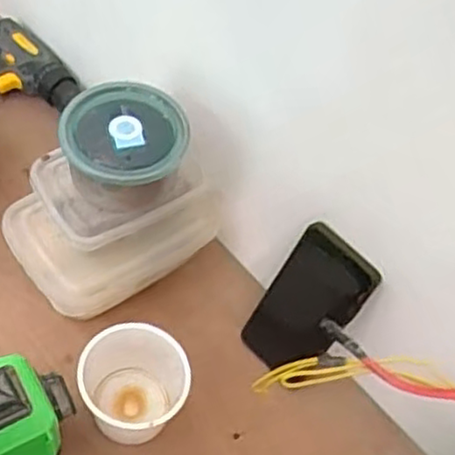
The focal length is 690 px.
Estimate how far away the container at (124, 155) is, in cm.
62.9
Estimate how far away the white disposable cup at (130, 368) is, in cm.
63.1
